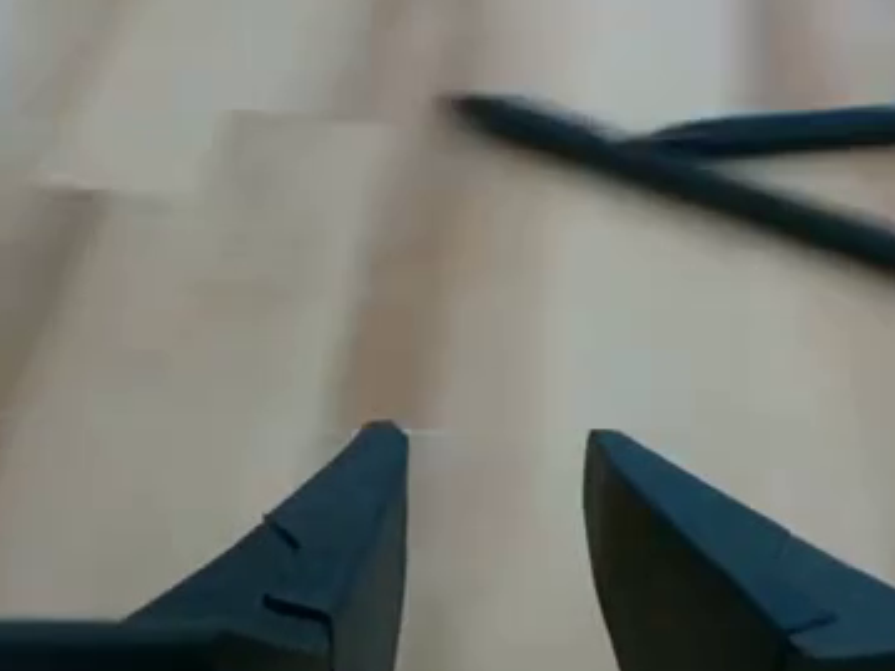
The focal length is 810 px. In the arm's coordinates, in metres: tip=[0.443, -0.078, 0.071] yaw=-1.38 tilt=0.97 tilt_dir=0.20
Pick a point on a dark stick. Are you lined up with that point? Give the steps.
Dark stick: pixel (537, 128)
Where the gripper would land, going straight down: (480, 596)
Offset right in the image ≈ 0.019 m
Offset up in the image ≈ 0.114 m
Image right, in the arm's axes = (cos(yaw), sin(yaw)) = (cos(-1.38), sin(-1.38)) = (0.190, -0.982)
Image up, in the arm's axes = (-sin(yaw), cos(yaw)) = (0.982, 0.190)
Move = offset right · image right + offset up · image up = 0.019 · (0.190, -0.982) + 0.114 · (0.982, 0.190) = (0.116, 0.003) m
Goal = tip + move = (0.443, -0.078) + (0.116, 0.003) = (0.559, -0.075) m
Length of the move = √(0.116² + 0.003²) = 0.116 m
Lined up (within 0.02 m)? 0.116 ≥ 0.02, so no
